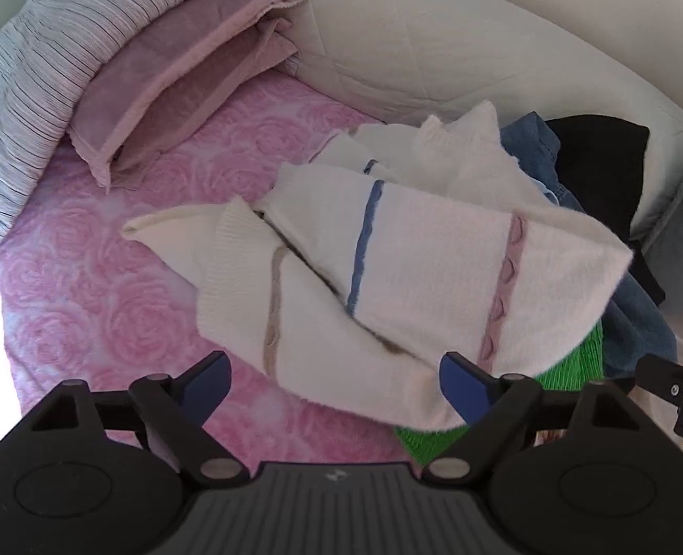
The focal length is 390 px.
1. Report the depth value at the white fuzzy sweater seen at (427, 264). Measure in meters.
0.350
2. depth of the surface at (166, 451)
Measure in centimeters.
6.7
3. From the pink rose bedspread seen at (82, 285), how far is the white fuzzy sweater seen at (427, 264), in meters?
0.434
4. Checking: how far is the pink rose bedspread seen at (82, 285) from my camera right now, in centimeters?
44.0
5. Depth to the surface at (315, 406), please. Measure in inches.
16.8
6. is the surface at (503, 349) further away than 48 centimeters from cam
No
